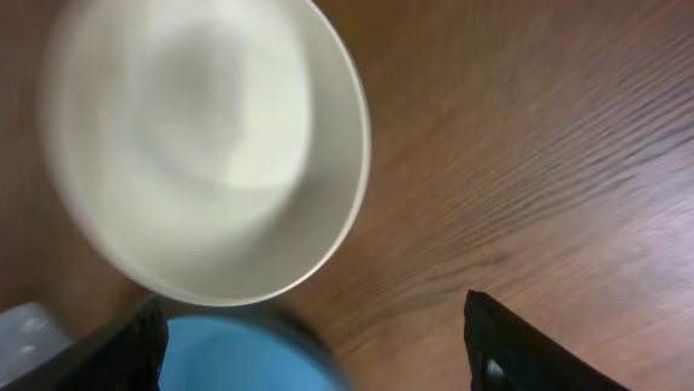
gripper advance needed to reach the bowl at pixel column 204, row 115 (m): 0.200
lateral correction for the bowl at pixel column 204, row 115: left
